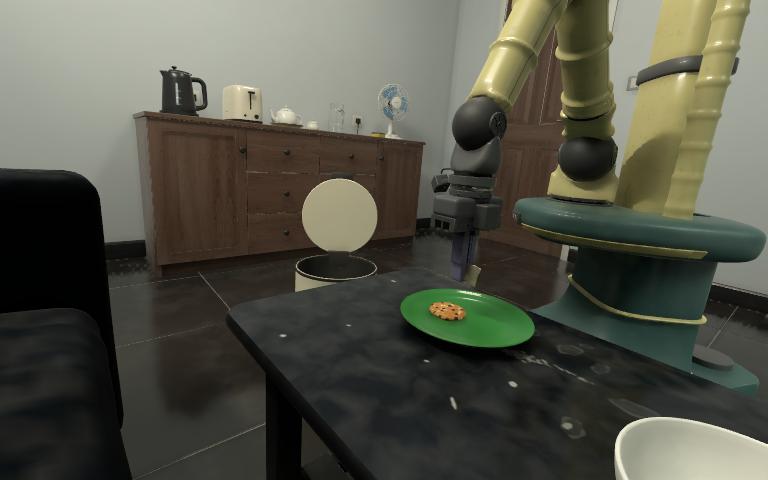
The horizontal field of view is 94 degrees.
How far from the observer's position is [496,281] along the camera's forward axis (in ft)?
7.012

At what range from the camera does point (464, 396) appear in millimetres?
386

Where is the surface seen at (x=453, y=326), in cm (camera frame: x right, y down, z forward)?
(10.3, 12.8, 53.3)

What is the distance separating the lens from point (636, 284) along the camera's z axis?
0.743 meters

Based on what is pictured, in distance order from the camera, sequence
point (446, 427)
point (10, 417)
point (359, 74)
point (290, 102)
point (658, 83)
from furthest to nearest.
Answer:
1. point (359, 74)
2. point (290, 102)
3. point (658, 83)
4. point (10, 417)
5. point (446, 427)

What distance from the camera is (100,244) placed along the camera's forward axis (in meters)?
0.668

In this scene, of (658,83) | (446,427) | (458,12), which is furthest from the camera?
(458,12)

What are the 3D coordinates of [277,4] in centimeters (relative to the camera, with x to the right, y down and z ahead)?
(-68.0, -150.3, 229.1)

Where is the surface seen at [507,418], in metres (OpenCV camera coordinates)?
(0.123, 0.178, 0.358)

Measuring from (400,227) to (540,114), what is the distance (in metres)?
1.399

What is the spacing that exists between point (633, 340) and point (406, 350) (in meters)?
0.583

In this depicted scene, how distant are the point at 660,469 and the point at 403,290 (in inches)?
17.82

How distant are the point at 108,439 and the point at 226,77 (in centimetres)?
229.2

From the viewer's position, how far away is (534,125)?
9.298 feet

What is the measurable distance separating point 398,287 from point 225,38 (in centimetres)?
218.4

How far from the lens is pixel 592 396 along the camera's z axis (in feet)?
1.319

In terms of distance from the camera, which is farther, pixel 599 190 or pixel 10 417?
pixel 599 190

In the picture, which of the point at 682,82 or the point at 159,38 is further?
the point at 159,38

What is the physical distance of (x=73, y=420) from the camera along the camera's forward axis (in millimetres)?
375

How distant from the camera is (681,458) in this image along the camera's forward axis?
0.268 metres

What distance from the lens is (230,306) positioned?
61.19 inches

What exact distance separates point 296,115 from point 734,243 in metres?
2.286

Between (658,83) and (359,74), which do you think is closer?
(658,83)
